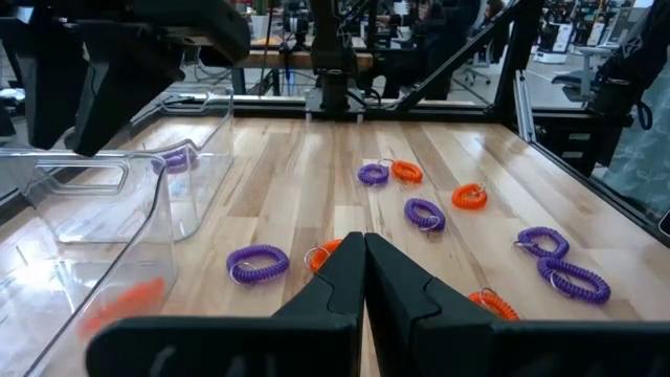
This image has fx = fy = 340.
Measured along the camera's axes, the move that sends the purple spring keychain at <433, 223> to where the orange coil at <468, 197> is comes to 5.9 cm to the right, 2.8 cm up and 5.5 cm forward.
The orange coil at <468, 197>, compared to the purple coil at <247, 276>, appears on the right side in the image.
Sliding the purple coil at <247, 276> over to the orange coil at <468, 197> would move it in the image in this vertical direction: up.
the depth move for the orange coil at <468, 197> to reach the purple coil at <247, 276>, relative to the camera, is closer
